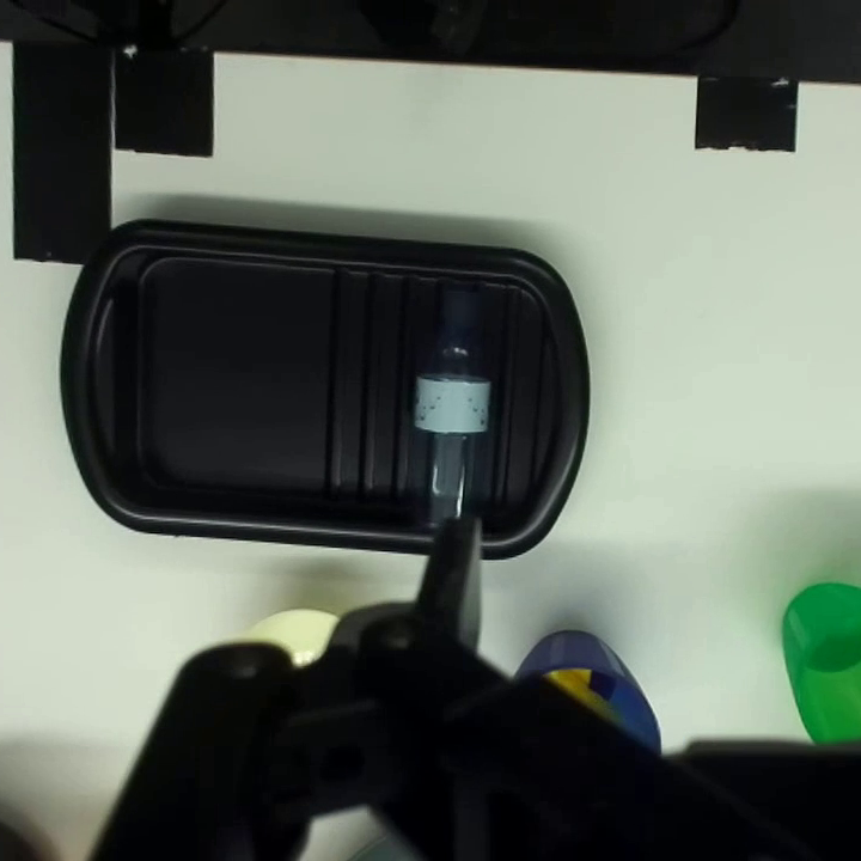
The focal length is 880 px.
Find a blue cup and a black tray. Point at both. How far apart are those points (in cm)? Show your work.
Blue cup: at (574, 652), depth ~ 45.2 cm
Black tray: at (240, 371), depth ~ 45.8 cm
Gap across the image ~ 22.7 cm
Depth gap = 45.8 - 45.2 = 0.6 cm
Straight-line distance = sqrt(gap across the image**2 + depth gap**2) = sqrt(22.7**2 + 0.6**2) = 22.7 cm
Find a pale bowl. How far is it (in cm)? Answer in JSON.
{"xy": [297, 628], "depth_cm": 45.8}
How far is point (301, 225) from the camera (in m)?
0.45
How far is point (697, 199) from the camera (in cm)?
43.9
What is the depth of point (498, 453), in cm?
46.3
